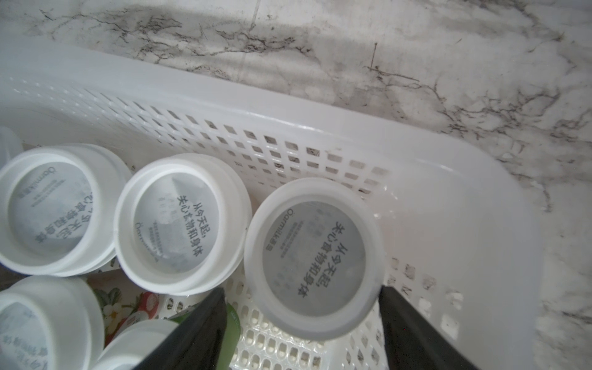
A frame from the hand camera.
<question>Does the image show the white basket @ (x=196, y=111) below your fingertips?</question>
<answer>No.</answer>
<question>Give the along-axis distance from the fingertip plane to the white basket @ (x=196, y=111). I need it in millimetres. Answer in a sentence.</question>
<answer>For the fingertips to be even with the white basket @ (x=196, y=111), the arm must advance 32 millimetres.</answer>
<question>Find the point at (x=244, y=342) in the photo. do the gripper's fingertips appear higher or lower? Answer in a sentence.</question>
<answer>In the photo, the gripper's fingertips appear higher than the point at (x=244, y=342).</answer>
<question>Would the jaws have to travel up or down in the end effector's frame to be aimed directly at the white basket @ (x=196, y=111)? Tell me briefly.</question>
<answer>You'd move up.</answer>
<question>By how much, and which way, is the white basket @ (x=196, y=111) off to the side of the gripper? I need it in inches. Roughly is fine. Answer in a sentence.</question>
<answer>The off-center distance of the white basket @ (x=196, y=111) from the gripper centerline is 2 inches left.</answer>
